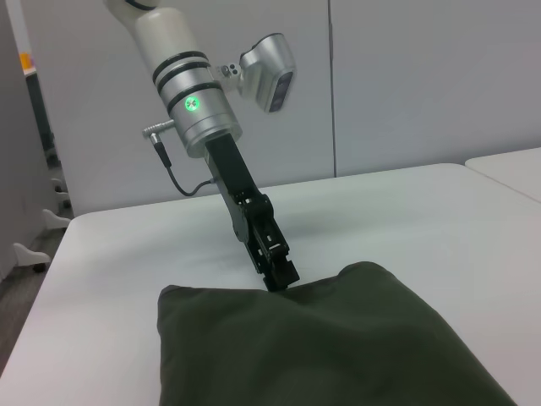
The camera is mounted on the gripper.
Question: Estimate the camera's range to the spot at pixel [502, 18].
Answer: 30.7 in

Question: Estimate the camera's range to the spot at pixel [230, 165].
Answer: 17.9 in

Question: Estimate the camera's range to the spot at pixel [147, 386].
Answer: 15.2 in

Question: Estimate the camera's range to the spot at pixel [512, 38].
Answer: 31.3 in

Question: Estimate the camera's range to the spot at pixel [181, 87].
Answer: 18.0 in

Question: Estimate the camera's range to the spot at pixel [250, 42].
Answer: 28.1 in

